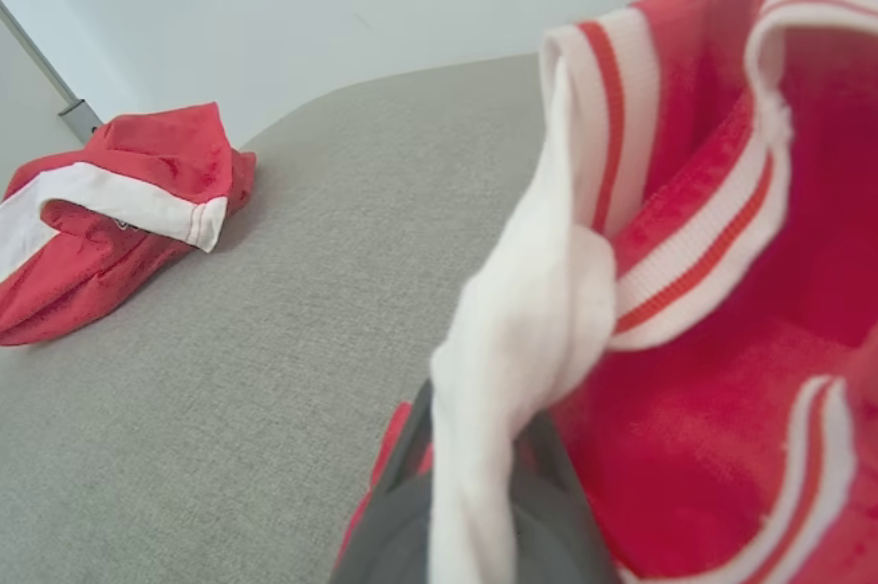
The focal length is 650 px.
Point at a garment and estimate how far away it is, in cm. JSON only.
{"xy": [110, 208], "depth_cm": 36.5}
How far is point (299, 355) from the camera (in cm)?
29.3
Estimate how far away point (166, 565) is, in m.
0.248
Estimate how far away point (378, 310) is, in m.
0.287
